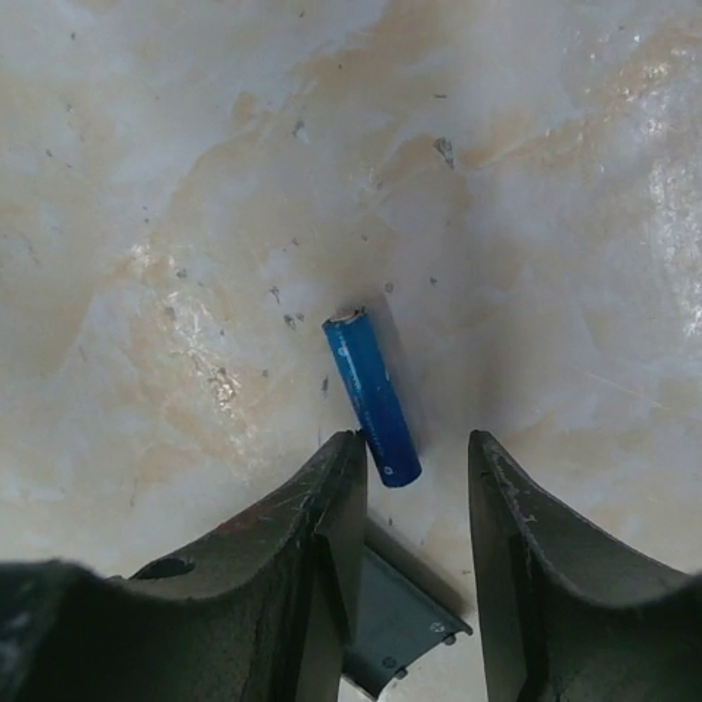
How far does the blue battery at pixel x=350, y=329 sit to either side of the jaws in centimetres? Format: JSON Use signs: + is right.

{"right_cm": -1.3}

